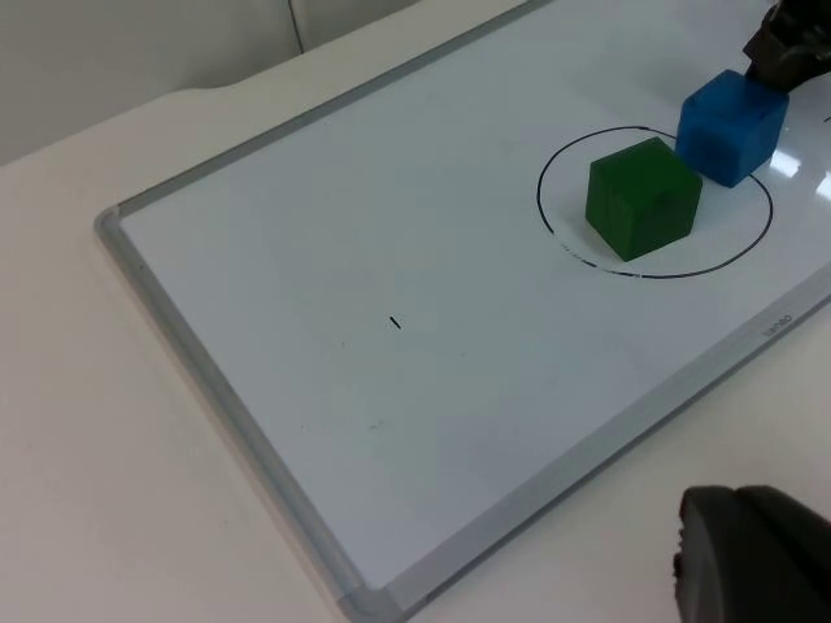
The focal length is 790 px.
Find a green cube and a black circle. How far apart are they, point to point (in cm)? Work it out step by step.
Green cube: at (644, 194), depth ≈ 48.4 cm
Black circle: at (705, 271), depth ≈ 50.4 cm
Difference across the image ≈ 6.3 cm
Depth difference = 50.4 - 48.4 = 2.0 cm
Total distance = sqrt(difference across the image^2 + depth difference^2) = sqrt(6.3^2 + 2.0^2) = 6.6 cm
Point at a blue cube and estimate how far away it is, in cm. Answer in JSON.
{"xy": [734, 116], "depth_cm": 51.6}
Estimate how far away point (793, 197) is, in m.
0.537
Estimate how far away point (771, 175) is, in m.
0.553
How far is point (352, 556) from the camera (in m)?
0.409
